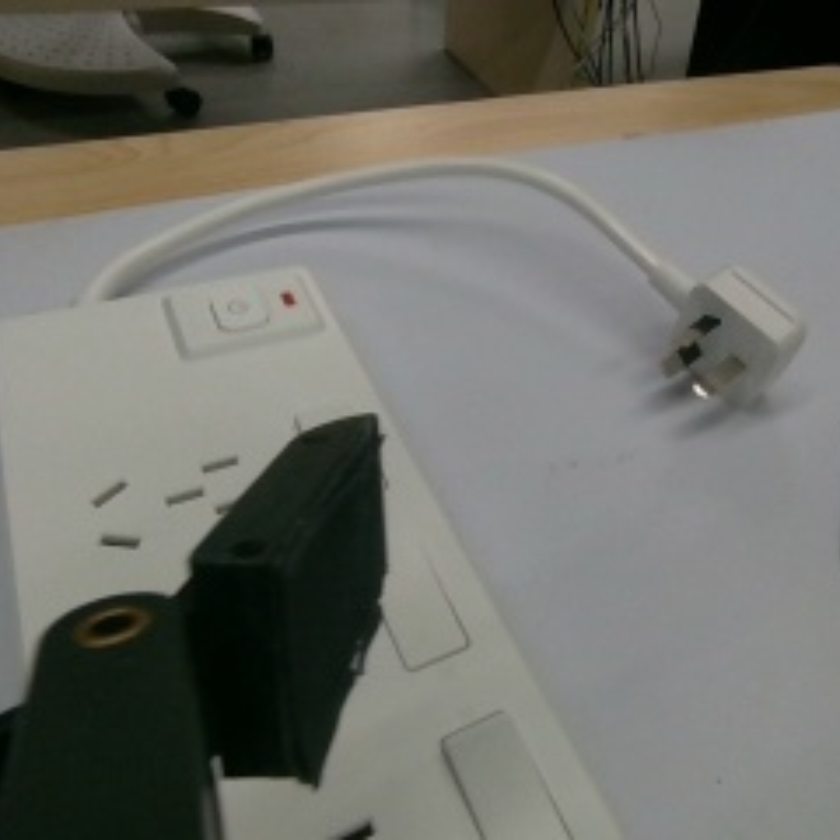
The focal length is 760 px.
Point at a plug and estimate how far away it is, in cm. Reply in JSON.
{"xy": [740, 327], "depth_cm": 23.0}
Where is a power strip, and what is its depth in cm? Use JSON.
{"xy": [162, 386], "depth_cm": 18.8}
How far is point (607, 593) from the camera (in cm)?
19.4
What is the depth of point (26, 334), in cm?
19.4
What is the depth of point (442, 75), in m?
1.846
